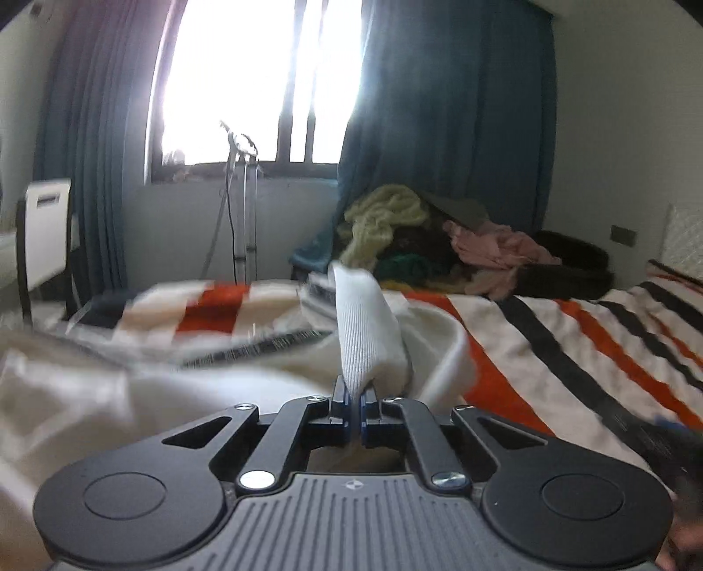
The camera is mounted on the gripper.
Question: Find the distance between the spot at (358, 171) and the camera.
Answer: Estimated at 1.55 meters.

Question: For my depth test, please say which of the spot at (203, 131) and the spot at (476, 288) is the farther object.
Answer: The more distant is the spot at (203, 131).

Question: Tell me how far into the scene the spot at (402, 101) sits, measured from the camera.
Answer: That's 1.49 meters.

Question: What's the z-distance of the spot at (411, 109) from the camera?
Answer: Roughly 1.52 meters.

